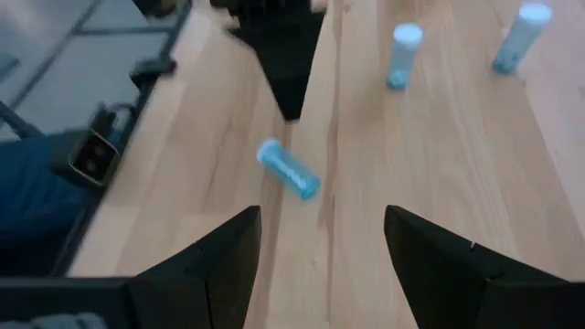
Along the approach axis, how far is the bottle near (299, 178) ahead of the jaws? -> 14.4 cm
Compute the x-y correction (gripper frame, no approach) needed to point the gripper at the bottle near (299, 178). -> 0.6 cm left and 4.6 cm down
